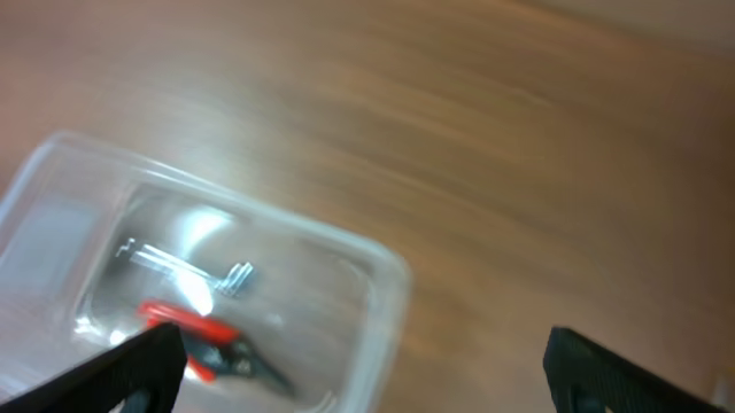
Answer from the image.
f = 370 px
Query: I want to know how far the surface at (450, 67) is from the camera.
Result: Around 39.7 centimeters.
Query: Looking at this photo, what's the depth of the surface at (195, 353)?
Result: Around 35.2 centimeters.
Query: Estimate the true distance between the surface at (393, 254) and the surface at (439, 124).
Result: Around 14.2 centimeters.
